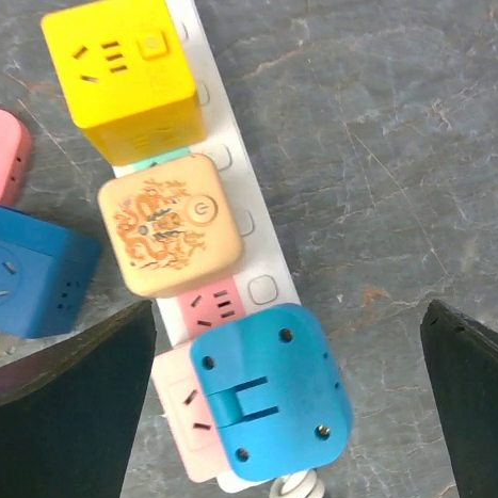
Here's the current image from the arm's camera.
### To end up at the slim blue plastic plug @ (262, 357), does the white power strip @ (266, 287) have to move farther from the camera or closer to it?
closer

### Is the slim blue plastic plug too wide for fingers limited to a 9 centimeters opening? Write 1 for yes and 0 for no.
0

